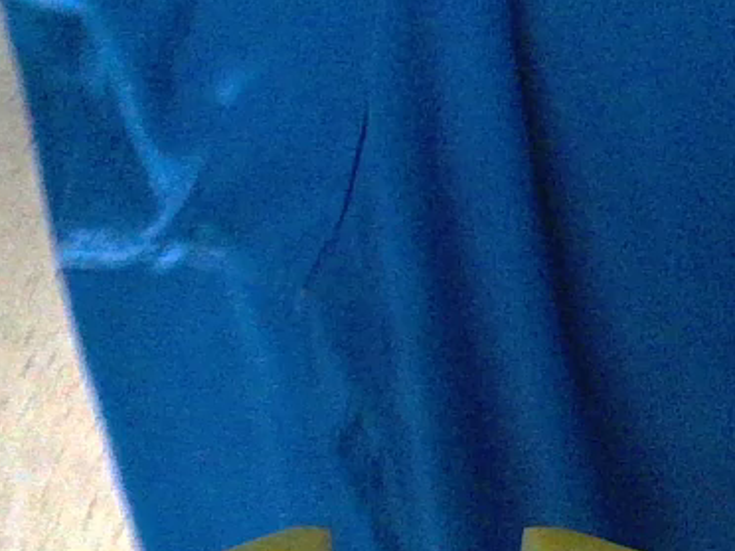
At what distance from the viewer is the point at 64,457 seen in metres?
0.259

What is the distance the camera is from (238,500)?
0.198 metres

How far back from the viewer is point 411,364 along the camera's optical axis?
0.498 ft

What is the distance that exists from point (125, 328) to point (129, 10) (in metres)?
0.084

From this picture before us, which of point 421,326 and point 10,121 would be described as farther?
point 10,121

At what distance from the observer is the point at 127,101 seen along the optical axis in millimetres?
201

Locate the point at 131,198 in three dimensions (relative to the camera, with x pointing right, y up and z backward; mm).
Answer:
(-61, 20, -205)

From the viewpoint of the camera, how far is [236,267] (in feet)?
0.604

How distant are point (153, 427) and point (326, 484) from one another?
0.063 metres

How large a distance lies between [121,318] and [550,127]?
0.444 ft

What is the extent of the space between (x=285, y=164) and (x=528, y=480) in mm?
87

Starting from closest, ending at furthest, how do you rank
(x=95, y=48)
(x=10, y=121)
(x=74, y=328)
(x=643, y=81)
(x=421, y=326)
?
(x=643, y=81) < (x=421, y=326) < (x=95, y=48) < (x=74, y=328) < (x=10, y=121)

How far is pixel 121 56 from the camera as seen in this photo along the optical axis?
0.200m

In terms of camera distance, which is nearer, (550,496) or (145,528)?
(550,496)

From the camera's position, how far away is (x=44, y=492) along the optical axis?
27.0 cm

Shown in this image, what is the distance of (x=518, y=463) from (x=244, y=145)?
96 millimetres

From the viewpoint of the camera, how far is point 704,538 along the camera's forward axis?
0.415 feet

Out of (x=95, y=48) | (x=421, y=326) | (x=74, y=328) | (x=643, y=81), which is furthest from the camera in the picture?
(x=74, y=328)

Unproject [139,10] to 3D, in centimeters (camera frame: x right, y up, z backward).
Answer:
(-5.7, 6.6, -19.7)

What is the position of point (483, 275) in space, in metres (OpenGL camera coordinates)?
(0.022, 0.000, -0.144)

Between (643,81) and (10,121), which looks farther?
(10,121)

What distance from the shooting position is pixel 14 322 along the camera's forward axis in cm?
26.8

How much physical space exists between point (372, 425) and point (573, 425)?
0.153 feet
